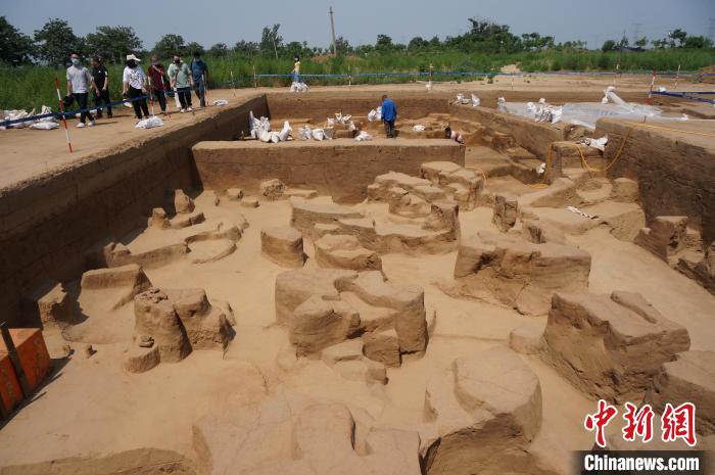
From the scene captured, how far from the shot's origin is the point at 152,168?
23.0 ft

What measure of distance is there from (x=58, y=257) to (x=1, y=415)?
2.20m

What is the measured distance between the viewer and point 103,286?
481 centimetres

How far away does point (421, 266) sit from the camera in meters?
5.71

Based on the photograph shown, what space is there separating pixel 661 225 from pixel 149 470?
6.17 metres

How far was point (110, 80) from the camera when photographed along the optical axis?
13.1 meters

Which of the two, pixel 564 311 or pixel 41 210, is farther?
pixel 41 210

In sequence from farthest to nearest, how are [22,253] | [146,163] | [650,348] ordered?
1. [146,163]
2. [22,253]
3. [650,348]

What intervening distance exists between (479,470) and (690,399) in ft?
4.45

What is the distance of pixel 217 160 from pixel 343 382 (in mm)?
5719

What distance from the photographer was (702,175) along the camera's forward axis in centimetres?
628

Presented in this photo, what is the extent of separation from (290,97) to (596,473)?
14.2m

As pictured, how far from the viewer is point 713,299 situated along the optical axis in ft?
17.1

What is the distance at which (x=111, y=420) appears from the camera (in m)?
3.17

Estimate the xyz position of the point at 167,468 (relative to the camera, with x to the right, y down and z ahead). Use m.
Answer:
(-1.18, 1.43, 2.98)

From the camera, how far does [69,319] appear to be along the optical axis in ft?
14.4

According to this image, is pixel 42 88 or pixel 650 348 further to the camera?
pixel 42 88

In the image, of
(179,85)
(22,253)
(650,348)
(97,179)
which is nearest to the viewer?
(650,348)

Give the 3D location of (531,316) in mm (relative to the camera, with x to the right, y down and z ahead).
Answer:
(1740, 786, 4824)

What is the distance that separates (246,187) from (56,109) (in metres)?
5.14

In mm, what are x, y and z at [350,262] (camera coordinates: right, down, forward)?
(-68, 253, 4980)

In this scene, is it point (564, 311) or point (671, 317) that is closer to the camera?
point (564, 311)

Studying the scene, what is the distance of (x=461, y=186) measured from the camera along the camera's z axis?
730 cm
